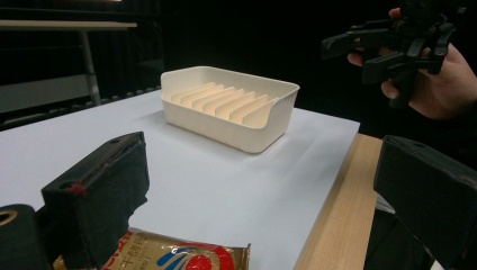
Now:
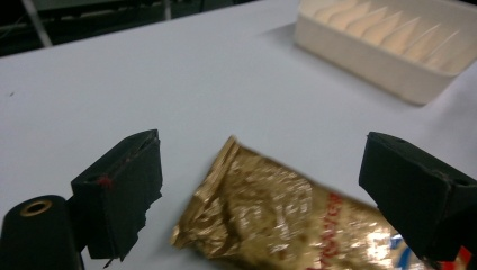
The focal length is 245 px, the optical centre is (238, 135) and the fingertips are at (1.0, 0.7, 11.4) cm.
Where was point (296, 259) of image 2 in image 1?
out of view
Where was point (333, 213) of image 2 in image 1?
[119, 247]
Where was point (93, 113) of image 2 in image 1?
out of view
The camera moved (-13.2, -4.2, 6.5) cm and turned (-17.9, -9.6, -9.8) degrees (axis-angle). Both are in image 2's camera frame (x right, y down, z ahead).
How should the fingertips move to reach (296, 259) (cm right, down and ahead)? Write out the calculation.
Same point in image 1: out of view, so can't triangulate
Estimated depth: about 13.8 cm
Right of the camera = (x - centre x) * depth / focal length = (296 - 238) * 13.8 / 245 = 3.3 cm
Down from the camera = (y - centre y) * depth / focal length = (259 - 135) * 13.8 / 245 = 7.0 cm
From the fingertips = (right, down, depth) - fingertips = (3.3, 7.0, 13.8) - (1.0, 0.7, 11.4) = (2.3, 6.3, 2.4) cm
Is that point where the fingertips would close? no
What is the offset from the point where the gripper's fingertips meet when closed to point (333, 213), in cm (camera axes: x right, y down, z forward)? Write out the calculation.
Same point in image 1: (119, 247)
Lens distortion: small
With the camera's turn undone = (119, 247) rotated by (17.9, 9.6, 9.8) degrees = (164, 145)
Parallax in x = 164 - 333 = -169 px
Pixels from centre = 164 - 238 = -74 px
Depth = (focal length * move right - pixels from centre * move ahead) / parallax = (245 * (-13.2) - (-74) * 6.5) / (-169) = (-3234 - (-481)) / (-169) = -2753 / (-169) = 16.3 cm
Right of the camera = (x - centre x) * depth / focal length = (333 - 238) * 16.3 / 245 = 6.3 cm
Down from the camera = (y - centre y) * depth / focal length = (213 - 135) * 16.3 / 245 = 5.2 cm
From the fingertips = (right, down, depth) - fingertips = (6.3, 5.2, 16.3) - (1.0, 0.7, 11.4) = (5.3, 4.5, 4.9) cm
Is that point where the fingertips would close? no
